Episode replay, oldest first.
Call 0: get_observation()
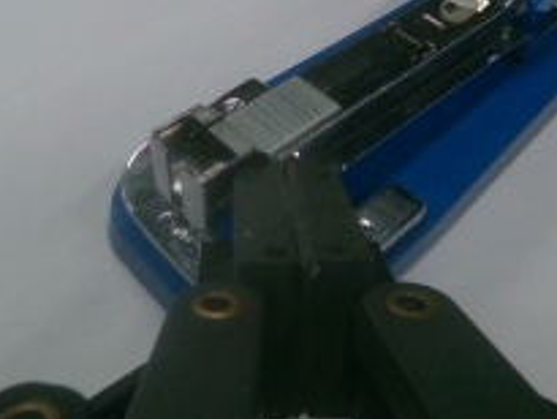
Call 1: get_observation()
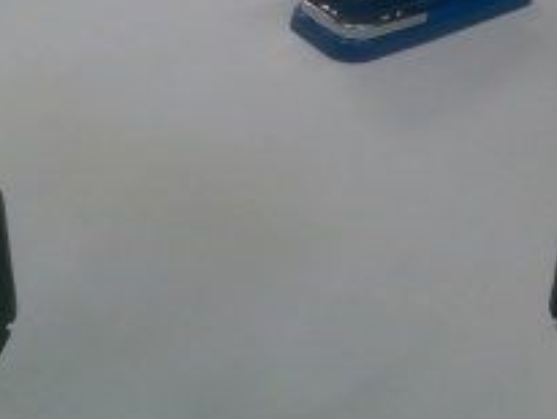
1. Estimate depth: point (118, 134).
From the lens, point (118, 134) is about 240 mm away.
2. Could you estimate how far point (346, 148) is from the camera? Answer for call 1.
The z-distance from the camera to point (346, 148) is 237 mm.
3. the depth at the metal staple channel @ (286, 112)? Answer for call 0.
Relative to the camera, the metal staple channel @ (286, 112) sits at a depth of 106 mm.
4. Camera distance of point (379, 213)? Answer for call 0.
The estimated depth of point (379, 213) from the camera is 118 mm.
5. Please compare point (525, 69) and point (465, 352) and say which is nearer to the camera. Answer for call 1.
Depth-wise, of point (525, 69) and point (465, 352), the nearer is point (465, 352).
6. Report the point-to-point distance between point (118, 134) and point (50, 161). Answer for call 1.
The straight-line distance between point (118, 134) and point (50, 161) is 30 mm.
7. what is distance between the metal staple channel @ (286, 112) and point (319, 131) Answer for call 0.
The direct distance between the metal staple channel @ (286, 112) and point (319, 131) works out to 7 mm.
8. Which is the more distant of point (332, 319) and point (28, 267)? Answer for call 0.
Seen from the camera, of point (332, 319) and point (28, 267) the further one is point (28, 267).
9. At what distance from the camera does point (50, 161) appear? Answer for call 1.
Relative to the camera, point (50, 161) sits at a depth of 226 mm.
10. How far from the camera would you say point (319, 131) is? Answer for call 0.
From the lens, point (319, 131) is about 108 mm away.
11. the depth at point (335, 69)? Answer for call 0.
Relative to the camera, point (335, 69) sits at a depth of 122 mm.
